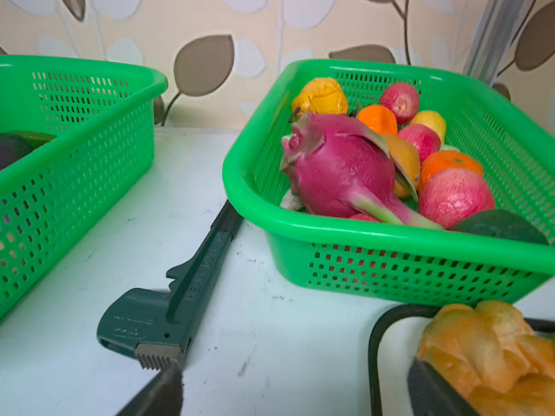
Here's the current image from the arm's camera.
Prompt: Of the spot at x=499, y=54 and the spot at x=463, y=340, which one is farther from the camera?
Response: spot at x=499, y=54

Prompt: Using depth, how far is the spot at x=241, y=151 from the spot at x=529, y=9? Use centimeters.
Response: 46.0

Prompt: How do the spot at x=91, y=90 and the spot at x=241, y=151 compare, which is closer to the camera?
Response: spot at x=241, y=151

